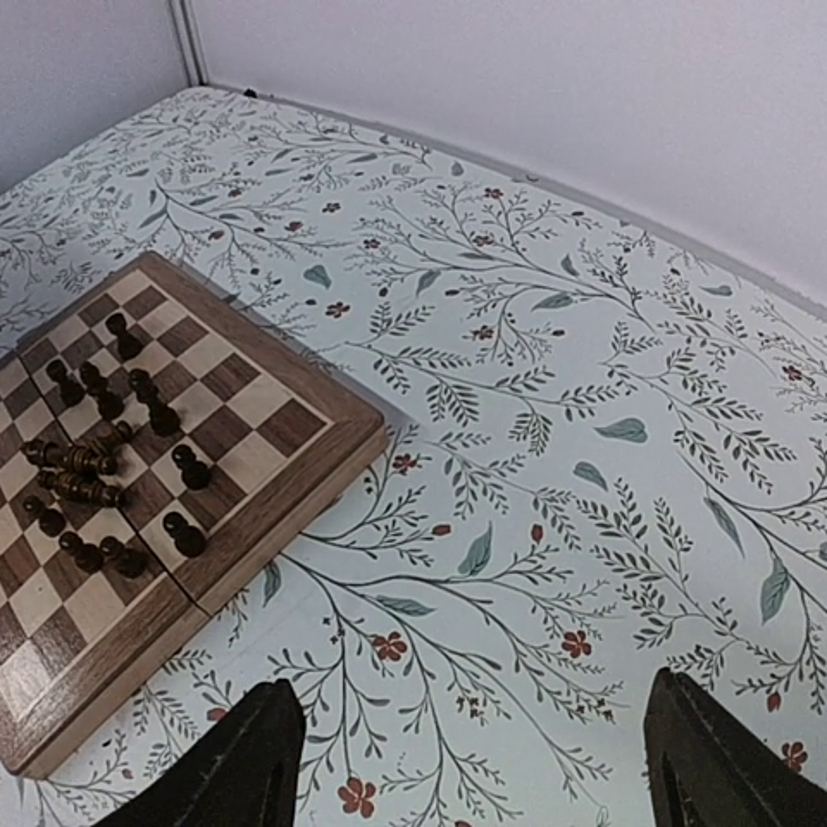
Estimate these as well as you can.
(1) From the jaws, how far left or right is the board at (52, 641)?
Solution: left: 212 mm
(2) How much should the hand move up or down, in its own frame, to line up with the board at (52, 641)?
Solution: down: 121 mm
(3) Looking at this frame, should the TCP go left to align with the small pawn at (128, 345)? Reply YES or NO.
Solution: YES
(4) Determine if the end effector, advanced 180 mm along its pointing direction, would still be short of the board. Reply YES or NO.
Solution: NO
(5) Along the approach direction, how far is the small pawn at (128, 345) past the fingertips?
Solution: about 274 mm
